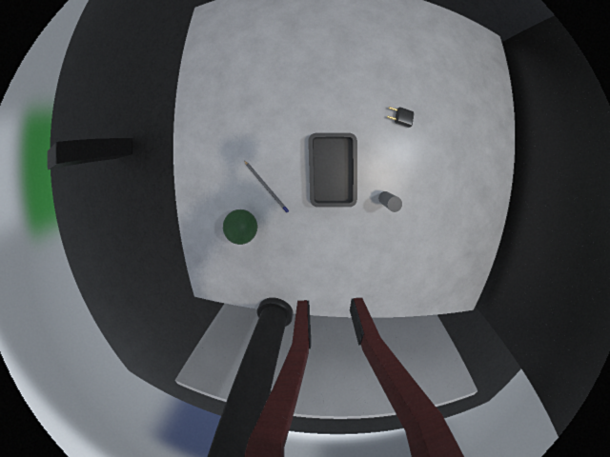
Give me the range from the camera to the pencil at (266, 187). Reply in plain English.

The depth is 383 millimetres.

Estimate depth: the plug at (402, 116). Reply in plain English.

Roughly 304 millimetres.

Where along the depth axis is the ball at (240, 227), counting from the camera? Reply in plain English.

351 millimetres from the camera.

What's the distance between the cylinder at (390, 201) and the point at (151, 223)? Reply in plain English.

1728 millimetres

